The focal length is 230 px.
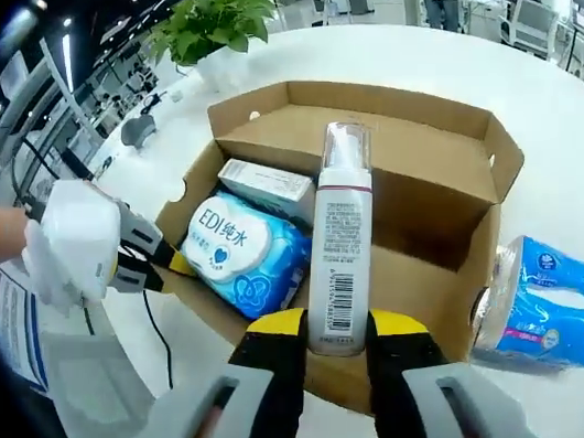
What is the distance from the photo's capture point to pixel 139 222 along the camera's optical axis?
182 mm

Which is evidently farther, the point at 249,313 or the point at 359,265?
the point at 249,313

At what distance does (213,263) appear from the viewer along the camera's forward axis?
7.88 inches

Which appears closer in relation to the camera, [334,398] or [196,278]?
[334,398]

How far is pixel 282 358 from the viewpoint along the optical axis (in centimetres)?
7.1

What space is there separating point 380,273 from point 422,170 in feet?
0.34

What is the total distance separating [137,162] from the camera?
1.832 ft

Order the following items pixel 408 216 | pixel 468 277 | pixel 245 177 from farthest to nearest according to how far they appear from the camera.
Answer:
pixel 245 177
pixel 408 216
pixel 468 277

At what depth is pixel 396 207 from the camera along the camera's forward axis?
0.580 ft

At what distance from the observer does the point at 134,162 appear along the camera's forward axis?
1.869 feet

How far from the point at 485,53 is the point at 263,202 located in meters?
0.71

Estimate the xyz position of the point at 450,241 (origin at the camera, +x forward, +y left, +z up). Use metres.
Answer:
(0.169, -0.137, -0.021)

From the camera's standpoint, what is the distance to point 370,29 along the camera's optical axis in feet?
1.93

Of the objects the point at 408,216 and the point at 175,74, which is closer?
the point at 408,216

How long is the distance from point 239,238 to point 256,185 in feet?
0.18

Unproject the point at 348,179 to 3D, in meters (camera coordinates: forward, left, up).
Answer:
(0.106, -0.027, 0.019)

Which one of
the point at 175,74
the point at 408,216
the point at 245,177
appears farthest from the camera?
the point at 175,74

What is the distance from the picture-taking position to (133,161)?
1.902 ft

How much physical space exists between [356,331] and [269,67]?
2.297 ft

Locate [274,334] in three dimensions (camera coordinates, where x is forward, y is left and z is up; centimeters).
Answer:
(8.5, 0.8, -4.6)

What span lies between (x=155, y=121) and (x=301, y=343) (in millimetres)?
897

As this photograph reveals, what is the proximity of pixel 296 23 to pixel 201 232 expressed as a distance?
5138mm

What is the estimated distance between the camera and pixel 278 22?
364.2 cm
